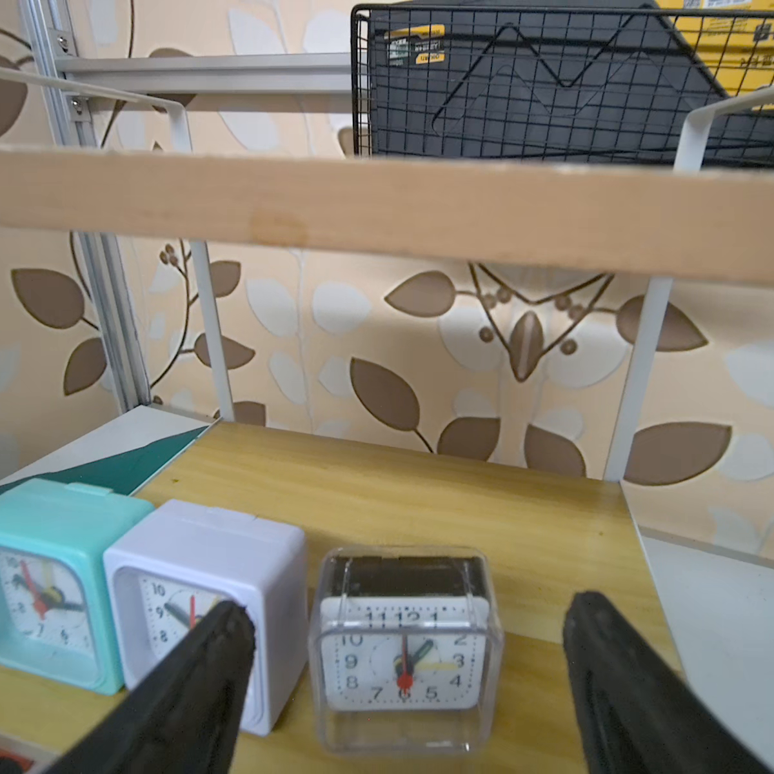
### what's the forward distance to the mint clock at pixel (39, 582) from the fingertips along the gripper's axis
Approx. 4.1cm.

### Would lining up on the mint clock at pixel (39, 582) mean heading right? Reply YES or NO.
NO

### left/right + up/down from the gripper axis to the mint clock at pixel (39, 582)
Left by 12.7cm; down by 3.8cm.

